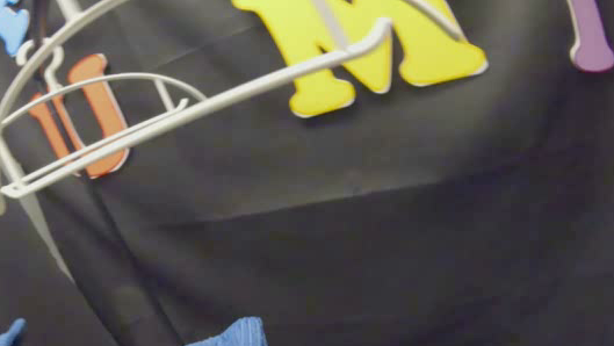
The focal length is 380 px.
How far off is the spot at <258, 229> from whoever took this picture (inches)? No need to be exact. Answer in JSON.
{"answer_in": 28}
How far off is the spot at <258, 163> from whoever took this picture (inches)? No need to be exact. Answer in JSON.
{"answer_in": 26}
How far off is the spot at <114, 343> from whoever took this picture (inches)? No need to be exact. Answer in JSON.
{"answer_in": 35}
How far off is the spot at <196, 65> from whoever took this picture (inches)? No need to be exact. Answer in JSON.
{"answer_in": 25}
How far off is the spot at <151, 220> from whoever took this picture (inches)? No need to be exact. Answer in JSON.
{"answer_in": 30}
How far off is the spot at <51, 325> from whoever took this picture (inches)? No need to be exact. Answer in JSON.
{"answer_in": 30}
